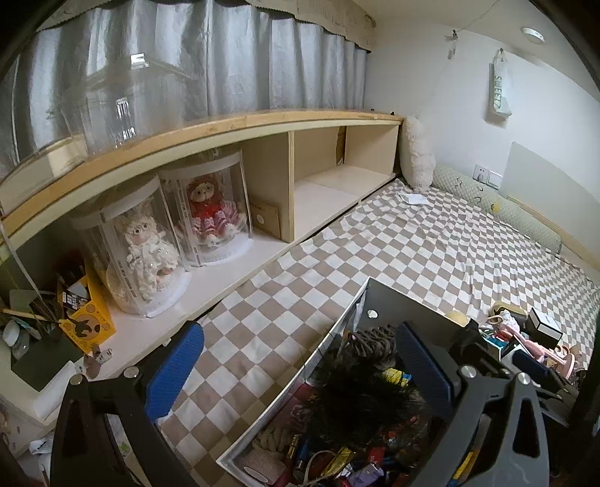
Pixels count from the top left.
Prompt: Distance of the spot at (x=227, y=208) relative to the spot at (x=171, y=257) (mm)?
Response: 161

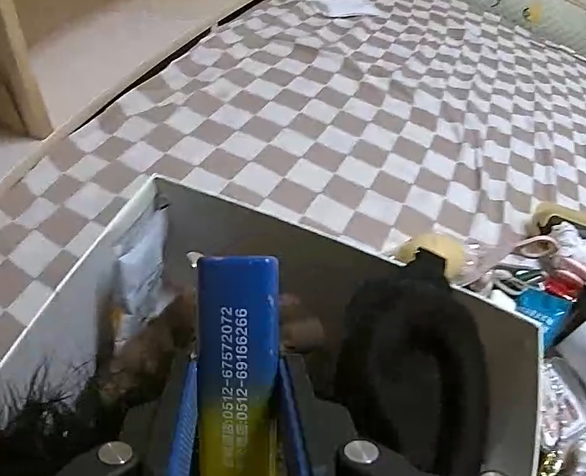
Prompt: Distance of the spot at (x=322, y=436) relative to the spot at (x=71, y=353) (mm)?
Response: 180

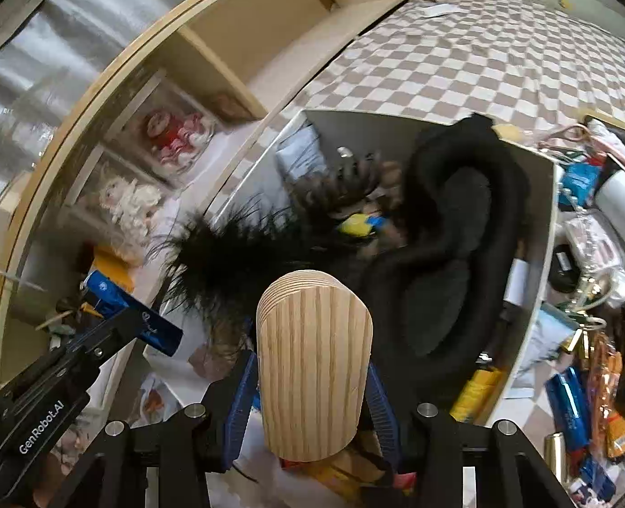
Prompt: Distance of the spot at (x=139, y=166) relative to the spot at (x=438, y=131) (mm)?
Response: 492

